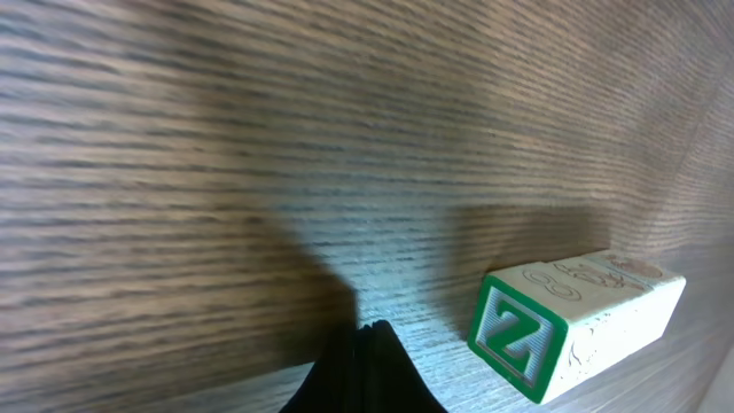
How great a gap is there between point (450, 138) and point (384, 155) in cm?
2.0

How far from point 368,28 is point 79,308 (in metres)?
0.073

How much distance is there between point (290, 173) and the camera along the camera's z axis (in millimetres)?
76

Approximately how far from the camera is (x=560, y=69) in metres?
0.111

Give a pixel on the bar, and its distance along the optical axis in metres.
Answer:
(585, 321), 0.105 metres

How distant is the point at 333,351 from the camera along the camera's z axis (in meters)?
0.074

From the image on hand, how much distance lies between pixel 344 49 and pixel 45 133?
2.00 inches

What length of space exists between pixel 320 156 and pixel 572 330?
8.3cm

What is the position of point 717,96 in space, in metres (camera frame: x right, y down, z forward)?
(0.174, -0.055, 0.184)

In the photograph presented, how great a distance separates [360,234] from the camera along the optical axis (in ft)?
0.296

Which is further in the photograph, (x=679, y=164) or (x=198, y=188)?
(x=679, y=164)

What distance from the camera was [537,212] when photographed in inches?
5.08

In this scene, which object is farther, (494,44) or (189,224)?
(494,44)

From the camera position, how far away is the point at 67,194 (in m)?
0.057

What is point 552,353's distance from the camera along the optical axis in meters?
0.103

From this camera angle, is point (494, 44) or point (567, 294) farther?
point (567, 294)

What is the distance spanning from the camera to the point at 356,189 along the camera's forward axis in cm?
8.6

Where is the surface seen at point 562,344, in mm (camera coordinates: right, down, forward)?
(53, 37, 101)
